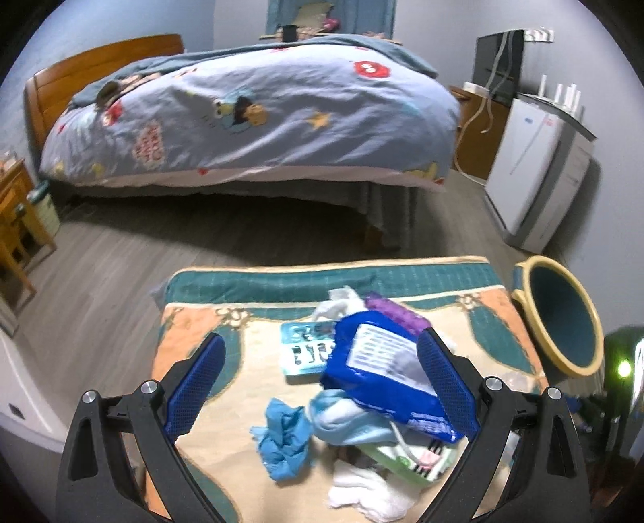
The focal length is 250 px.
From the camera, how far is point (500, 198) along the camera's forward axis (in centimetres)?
85.4

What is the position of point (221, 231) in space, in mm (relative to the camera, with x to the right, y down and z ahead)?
(-322, -110, 739)

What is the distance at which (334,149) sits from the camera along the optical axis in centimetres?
44.8

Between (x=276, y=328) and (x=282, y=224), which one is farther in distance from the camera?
(x=282, y=224)

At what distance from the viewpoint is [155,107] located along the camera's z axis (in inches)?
19.25

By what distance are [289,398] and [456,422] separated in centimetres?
19.8

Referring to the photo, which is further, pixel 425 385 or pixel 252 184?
pixel 252 184

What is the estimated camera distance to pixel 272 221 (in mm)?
781

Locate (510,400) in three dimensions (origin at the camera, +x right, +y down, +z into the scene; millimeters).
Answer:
(60, 43, 53)

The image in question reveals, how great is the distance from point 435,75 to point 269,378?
79.3 centimetres

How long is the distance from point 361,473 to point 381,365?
0.121m

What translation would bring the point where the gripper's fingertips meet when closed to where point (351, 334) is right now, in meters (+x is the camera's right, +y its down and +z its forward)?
(0.022, 0.016, 0.050)

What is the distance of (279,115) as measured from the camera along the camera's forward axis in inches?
18.07

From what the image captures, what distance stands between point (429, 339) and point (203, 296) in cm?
28.5

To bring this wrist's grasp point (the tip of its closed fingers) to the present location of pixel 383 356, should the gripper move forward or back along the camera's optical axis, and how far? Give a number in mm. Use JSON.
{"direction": "forward", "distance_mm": 33}

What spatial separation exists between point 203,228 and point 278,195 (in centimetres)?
31.4

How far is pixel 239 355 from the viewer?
0.254 meters

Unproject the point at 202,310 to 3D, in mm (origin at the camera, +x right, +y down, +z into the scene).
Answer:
(-153, 57, 287)

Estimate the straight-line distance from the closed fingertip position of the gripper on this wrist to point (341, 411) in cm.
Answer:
6.8

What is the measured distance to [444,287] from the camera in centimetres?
33.2

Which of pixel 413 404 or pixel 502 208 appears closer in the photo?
pixel 413 404

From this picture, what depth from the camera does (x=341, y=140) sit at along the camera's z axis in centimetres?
43.6

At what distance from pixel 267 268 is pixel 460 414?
301 mm

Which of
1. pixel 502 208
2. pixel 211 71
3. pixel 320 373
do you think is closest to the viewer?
pixel 320 373

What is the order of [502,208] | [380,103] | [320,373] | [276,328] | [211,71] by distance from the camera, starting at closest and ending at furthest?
[320,373], [276,328], [380,103], [211,71], [502,208]

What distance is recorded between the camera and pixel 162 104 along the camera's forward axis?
484 millimetres

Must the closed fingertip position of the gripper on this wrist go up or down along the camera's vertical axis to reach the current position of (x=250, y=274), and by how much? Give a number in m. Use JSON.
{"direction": "up", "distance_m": 0.023}
